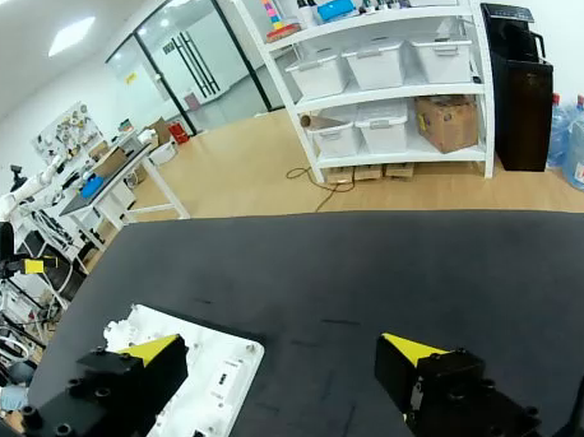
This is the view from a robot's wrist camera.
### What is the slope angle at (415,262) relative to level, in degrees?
0

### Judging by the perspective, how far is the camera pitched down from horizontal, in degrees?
37

